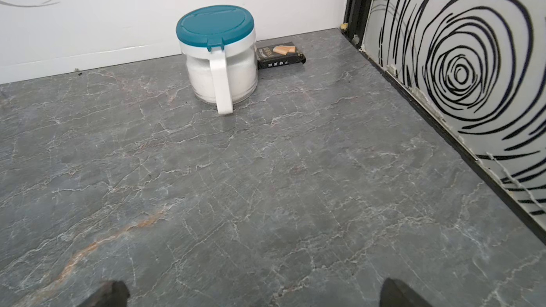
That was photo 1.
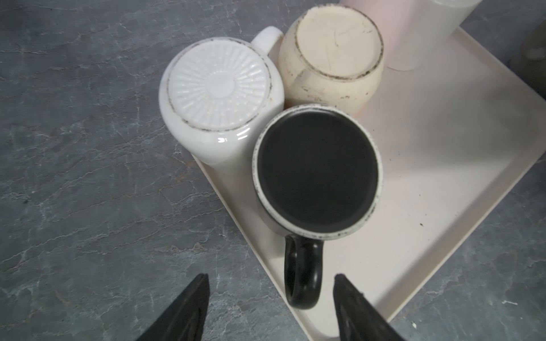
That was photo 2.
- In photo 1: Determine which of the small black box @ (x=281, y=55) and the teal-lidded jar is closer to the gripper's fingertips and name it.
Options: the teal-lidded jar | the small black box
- the teal-lidded jar
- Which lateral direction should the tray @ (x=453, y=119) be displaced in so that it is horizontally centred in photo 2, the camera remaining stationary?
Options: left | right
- left
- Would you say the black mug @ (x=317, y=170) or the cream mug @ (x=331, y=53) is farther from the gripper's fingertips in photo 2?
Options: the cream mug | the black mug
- the cream mug
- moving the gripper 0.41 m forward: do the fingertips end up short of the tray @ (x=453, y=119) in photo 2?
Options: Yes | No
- No
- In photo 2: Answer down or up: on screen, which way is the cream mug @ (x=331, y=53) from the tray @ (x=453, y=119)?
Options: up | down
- up
